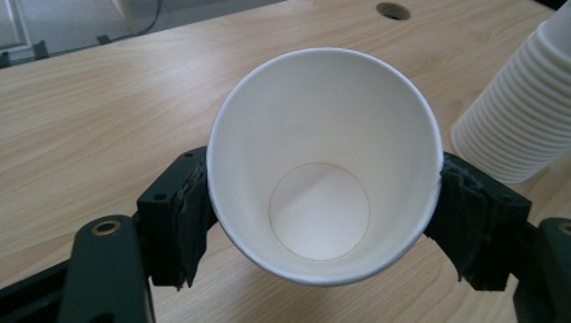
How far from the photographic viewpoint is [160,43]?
0.303m

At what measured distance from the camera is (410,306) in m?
0.174

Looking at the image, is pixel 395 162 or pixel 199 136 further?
pixel 199 136

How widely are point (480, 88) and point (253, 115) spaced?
1.029 ft

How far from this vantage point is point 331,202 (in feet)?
0.448

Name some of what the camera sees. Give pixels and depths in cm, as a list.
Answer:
- single paper cup (323, 167): 14.9 cm

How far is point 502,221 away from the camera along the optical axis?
69 millimetres

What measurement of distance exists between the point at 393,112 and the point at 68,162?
0.223 m

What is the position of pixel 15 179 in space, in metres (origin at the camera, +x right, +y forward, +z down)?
(-0.182, 0.196, 0.013)

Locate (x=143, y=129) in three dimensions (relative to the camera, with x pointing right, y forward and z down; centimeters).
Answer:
(-11.3, 23.3, -2.5)

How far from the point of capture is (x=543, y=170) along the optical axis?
0.251m

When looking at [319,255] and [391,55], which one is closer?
[319,255]

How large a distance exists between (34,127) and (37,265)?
11.6cm

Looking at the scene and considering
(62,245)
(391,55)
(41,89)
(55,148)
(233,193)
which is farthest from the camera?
(391,55)

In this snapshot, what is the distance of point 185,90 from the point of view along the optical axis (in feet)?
0.870

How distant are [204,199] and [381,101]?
0.067 metres

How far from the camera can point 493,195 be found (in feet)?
0.230

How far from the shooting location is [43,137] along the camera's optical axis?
21.9 centimetres
